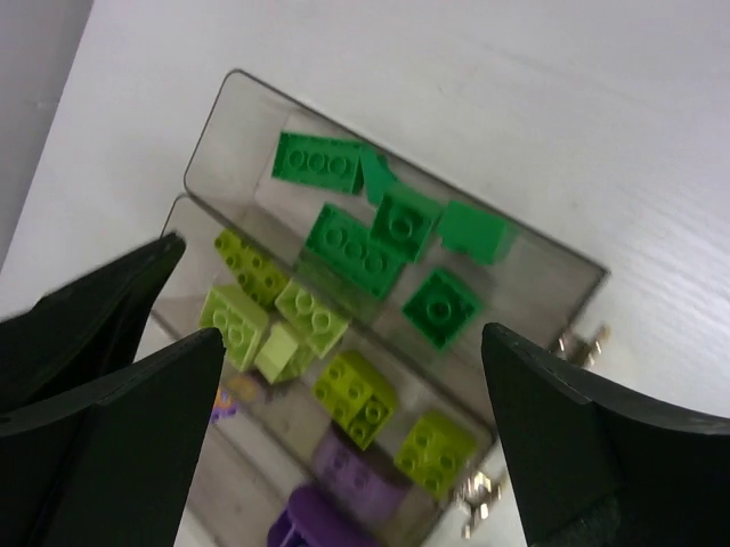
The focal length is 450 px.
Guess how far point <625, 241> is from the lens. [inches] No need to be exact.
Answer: 8in
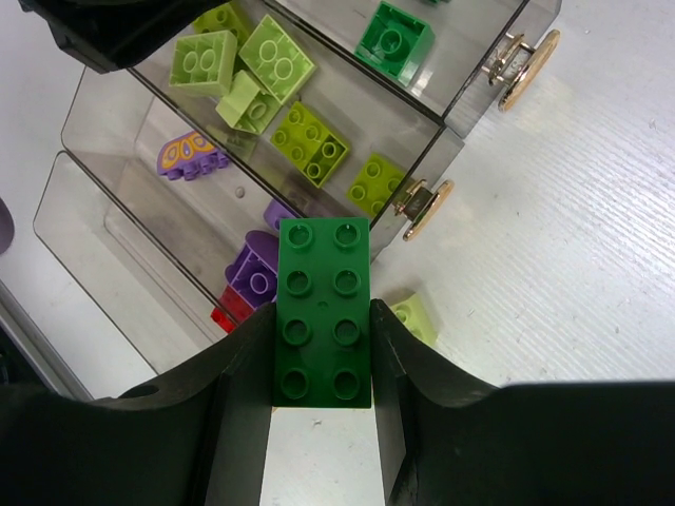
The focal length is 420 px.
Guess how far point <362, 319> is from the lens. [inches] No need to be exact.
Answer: 5in
